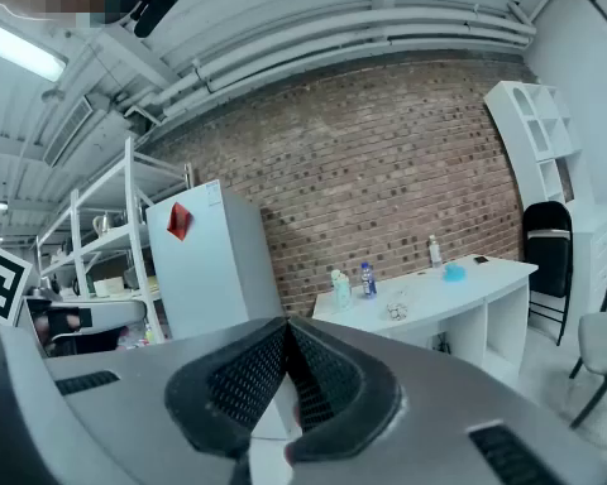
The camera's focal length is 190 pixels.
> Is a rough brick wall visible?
Yes.
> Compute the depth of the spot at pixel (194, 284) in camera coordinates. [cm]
83 centimetres.
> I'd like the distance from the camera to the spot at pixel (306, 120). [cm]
130 centimetres.
